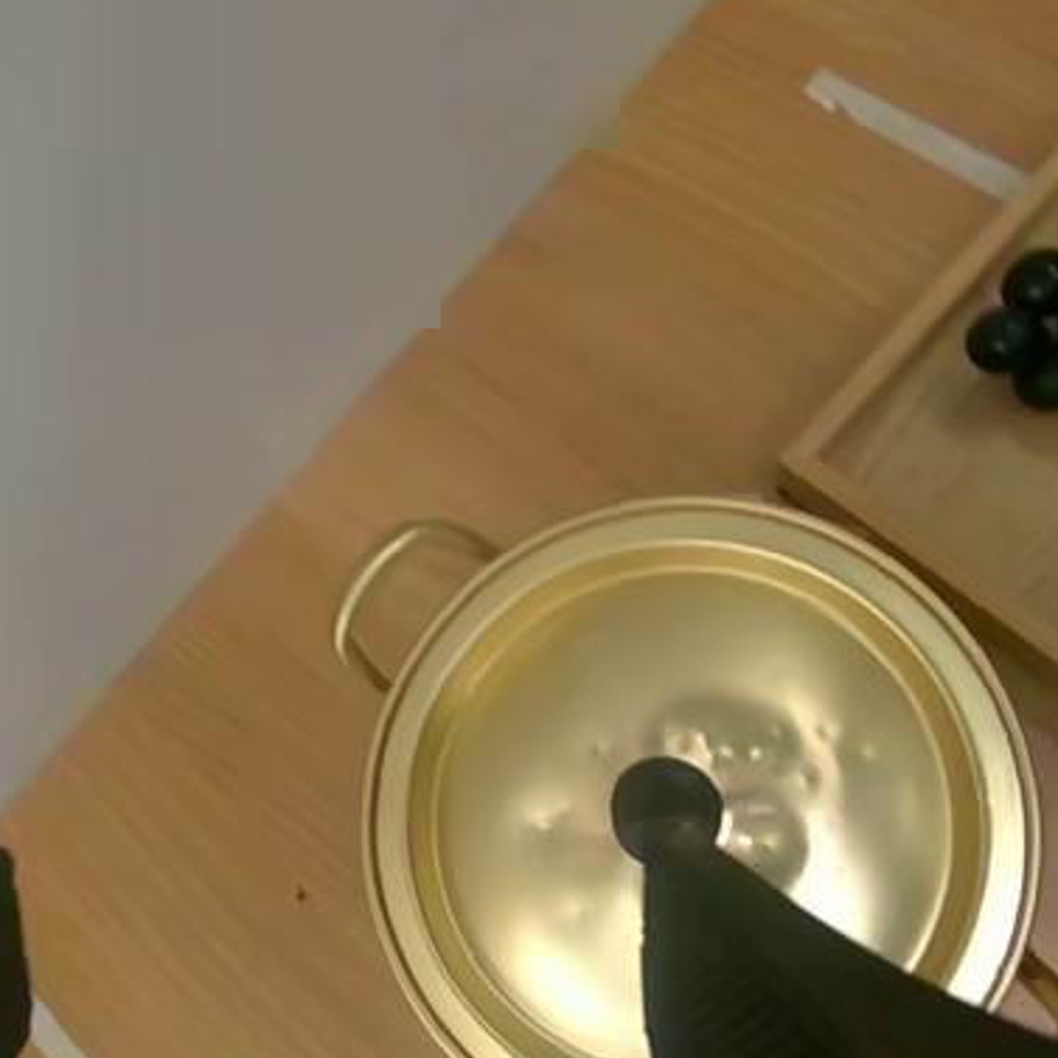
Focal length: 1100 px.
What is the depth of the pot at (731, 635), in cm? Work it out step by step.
Real span ≈ 17.0 cm
Edge pixels: (369, 887), (1019, 730)
Apparent span = sqrt((1019 - 369)^2 + (887 - 730)^2) = 669 px
Distance = focal length * real span / apparent span = 1100 * 17.0 / 669 = 28.0 cm
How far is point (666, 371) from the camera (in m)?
0.39
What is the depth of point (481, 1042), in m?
0.28
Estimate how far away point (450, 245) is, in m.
0.40
